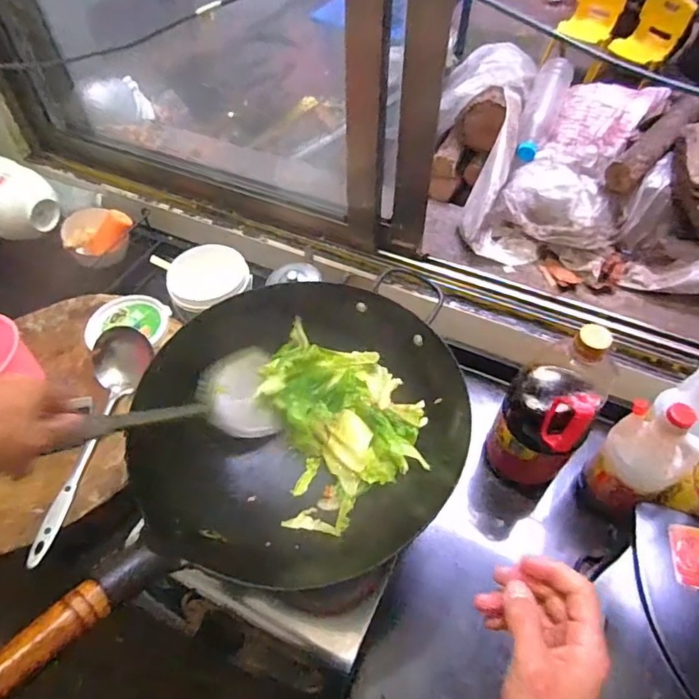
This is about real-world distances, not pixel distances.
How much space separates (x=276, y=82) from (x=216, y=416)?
1.052 meters

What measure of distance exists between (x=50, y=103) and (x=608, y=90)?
1027 millimetres

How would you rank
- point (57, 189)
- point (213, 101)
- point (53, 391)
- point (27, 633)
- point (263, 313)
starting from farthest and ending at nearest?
point (213, 101)
point (57, 189)
point (53, 391)
point (263, 313)
point (27, 633)

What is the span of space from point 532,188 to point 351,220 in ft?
0.985

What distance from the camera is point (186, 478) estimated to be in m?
0.567

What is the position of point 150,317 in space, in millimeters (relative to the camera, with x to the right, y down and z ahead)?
(-317, -52, 830)

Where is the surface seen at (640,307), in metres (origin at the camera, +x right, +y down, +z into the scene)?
(0.458, -0.066, 0.812)

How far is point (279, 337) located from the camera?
664mm

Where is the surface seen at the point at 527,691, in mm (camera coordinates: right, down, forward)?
(110, 210, 321)

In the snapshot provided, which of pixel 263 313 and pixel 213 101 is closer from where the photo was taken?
pixel 263 313

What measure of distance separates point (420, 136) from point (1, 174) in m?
0.737

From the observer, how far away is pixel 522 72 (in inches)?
35.11

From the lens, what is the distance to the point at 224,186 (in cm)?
91.0

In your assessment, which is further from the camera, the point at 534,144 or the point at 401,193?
the point at 534,144

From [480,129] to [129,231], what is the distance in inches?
25.51

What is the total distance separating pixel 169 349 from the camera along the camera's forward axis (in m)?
0.593

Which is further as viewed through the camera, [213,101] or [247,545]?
[213,101]

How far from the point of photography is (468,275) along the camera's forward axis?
0.858 meters

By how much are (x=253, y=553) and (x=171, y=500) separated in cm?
10.8

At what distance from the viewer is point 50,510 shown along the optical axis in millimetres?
647

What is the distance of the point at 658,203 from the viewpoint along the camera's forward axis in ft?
2.731

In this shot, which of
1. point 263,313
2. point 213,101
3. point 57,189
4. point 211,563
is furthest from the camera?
point 213,101

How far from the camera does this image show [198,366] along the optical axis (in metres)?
0.602
